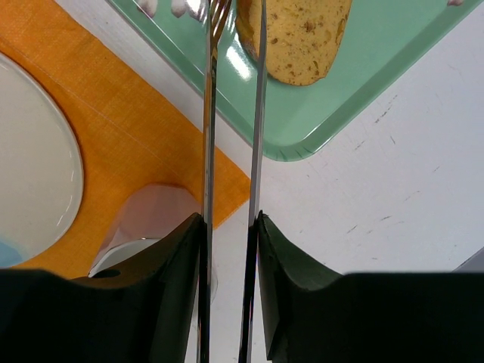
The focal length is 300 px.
the bread located at (302, 38) lateral position vs fingertips: Right: 52 millimeters.
fingertips to the tray located at (356, 99): 198 millimeters.
forward gripper travel left to the bread located at (302, 38): 149 millimeters.
